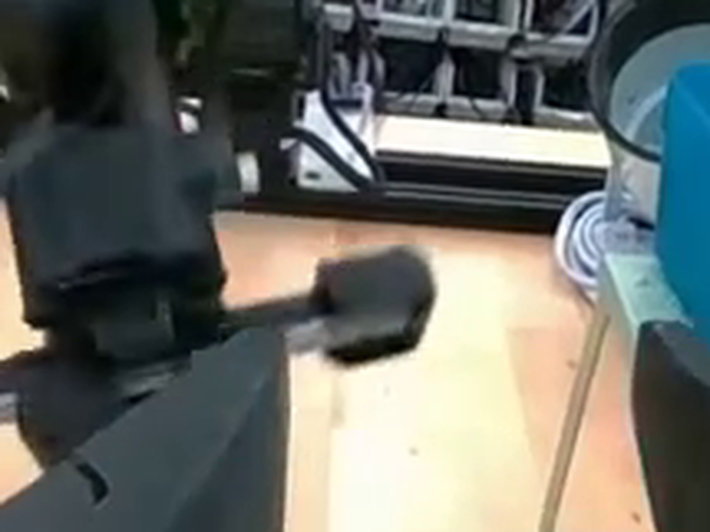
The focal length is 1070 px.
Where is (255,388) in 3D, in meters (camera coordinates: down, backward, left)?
(0.010, -0.089, 0.008)

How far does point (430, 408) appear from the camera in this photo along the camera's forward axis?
20.81 inches

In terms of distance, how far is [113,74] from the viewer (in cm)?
29.6

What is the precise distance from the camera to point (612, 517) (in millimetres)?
469

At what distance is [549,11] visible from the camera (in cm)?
229.6

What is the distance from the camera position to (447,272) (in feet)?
2.109

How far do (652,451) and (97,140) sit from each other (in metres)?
0.208

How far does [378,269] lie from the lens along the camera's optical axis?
32.5 cm

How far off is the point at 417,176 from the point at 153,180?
45.7cm

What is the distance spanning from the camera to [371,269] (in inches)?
12.77

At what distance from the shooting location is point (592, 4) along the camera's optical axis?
2.260 m

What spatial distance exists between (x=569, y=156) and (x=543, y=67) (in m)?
1.602

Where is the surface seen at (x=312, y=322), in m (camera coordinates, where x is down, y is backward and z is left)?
(0.017, -0.331, 0.013)

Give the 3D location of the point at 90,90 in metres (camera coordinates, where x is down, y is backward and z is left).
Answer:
(-0.050, -0.298, 0.075)

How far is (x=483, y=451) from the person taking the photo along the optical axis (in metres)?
0.502

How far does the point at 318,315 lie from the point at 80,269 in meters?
0.083

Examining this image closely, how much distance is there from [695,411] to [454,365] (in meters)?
0.473

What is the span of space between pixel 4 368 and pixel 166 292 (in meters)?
0.061
